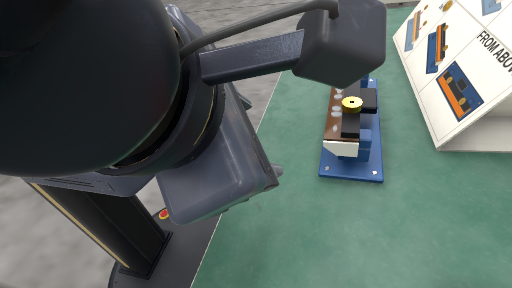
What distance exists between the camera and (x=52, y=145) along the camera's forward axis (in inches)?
3.02

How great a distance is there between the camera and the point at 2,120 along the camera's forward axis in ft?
0.223

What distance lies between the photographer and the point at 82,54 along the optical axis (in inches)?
2.56

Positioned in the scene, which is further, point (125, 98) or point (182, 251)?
point (182, 251)

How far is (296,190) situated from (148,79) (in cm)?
34.1

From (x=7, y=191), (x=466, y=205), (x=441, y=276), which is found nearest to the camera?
(x=441, y=276)

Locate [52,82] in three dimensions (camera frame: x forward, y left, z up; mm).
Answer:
(67, 51, 15)

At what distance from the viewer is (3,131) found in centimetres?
7.0

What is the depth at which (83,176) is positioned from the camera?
47.4cm

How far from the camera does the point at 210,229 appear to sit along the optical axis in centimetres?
105.1

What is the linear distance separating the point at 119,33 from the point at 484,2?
22.70 inches

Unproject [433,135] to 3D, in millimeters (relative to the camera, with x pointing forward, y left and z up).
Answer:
(418, -279, 13)

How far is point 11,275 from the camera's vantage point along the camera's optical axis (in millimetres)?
1334

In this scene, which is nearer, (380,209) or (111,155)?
(111,155)

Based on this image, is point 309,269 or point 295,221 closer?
point 309,269

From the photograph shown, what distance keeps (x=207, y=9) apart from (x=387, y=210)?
4.805m

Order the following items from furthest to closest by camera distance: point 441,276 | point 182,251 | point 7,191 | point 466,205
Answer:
point 7,191 → point 182,251 → point 466,205 → point 441,276

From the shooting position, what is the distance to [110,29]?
0.210ft

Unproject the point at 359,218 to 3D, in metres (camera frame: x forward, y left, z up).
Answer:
(0.344, -0.134, -0.096)

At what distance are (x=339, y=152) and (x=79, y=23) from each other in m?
0.351

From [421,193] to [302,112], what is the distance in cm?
25.2

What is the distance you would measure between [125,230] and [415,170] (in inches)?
32.09

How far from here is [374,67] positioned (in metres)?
0.085
